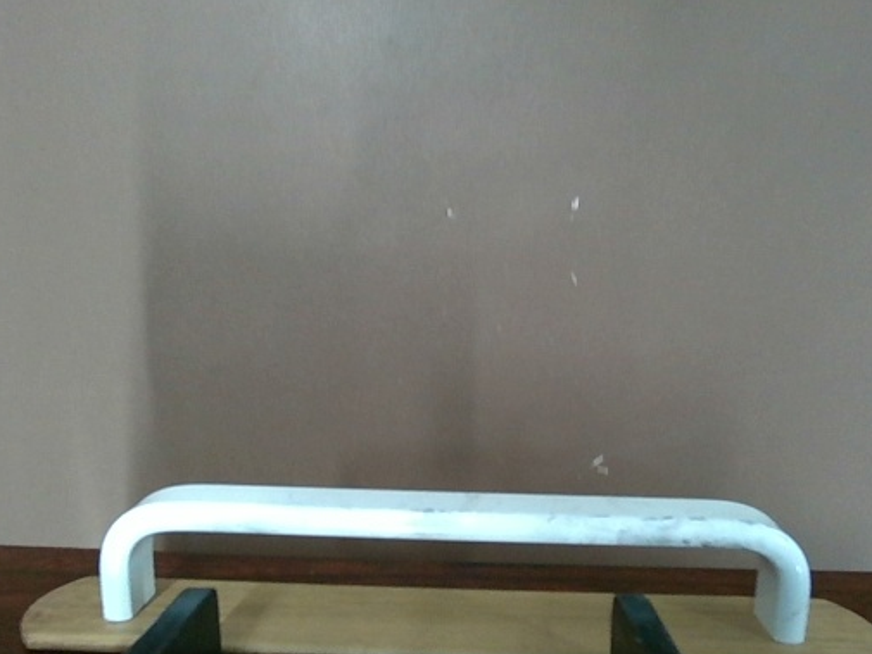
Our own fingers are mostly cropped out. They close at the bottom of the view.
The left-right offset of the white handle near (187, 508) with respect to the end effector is 2.2 inches to the left.
